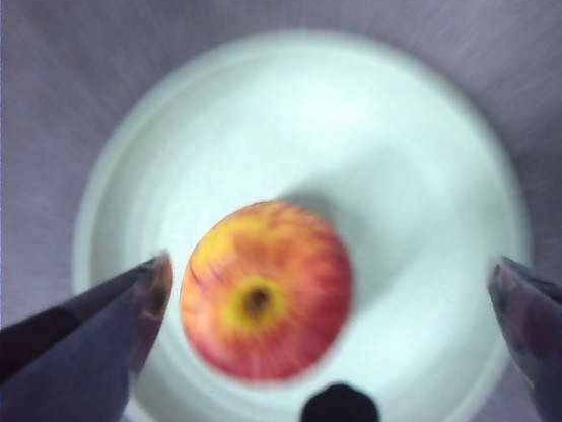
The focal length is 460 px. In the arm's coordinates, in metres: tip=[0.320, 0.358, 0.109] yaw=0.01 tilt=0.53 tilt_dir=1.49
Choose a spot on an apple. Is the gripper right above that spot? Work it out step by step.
Apple: pixel (267, 288)
Spot straight below the gripper: (327, 263)
Error right in the image ≈ -0.021 m
Error up in the image ≈ -0.009 m
Image right, in the arm's axes = (cos(yaw), sin(yaw)) = (cos(0.01), sin(0.01)) = (1.000, 0.010)
Image up, in the arm's axes = (-sin(yaw), cos(yaw)) = (-0.010, 1.000)
Move = error right × image right + error up × image up = -0.021 × (1.000, 0.010) + (-0.009) × (-0.010, 1.000) = (-0.021, -0.009) m
New position = tip + move = (0.320, 0.358) + (-0.021, -0.009) = (0.299, 0.349) m
Length of the move = √((-0.021)² + (-0.009)²) = 0.023 m
Lined up (within 0.02 m)? 0.023 ≥ 0.02, so no
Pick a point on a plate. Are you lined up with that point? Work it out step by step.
Plate: pixel (332, 123)
Spot straight below the gripper: (327, 263)
Error right in the image ≈ 0.004 m
Error up in the image ≈ 0.066 m
Image right, in the arm's axes = (cos(yaw), sin(yaw)) = (cos(0.01), sin(0.01)) = (1.000, 0.010)
Image up, in the arm's axes = (-sin(yaw), cos(yaw)) = (-0.010, 1.000)
Move = error right × image right + error up × image up = 0.004 × (1.000, 0.010) + 0.066 × (-0.010, 1.000) = (0.003, 0.066) m
New position = tip + move = (0.320, 0.358) + (0.003, 0.066) = (0.323, 0.424) m
Length of the move = √(0.003² + 0.066²) = 0.066 m
Lined up (within 0.02 m)? 0.066 ≥ 0.02, so no
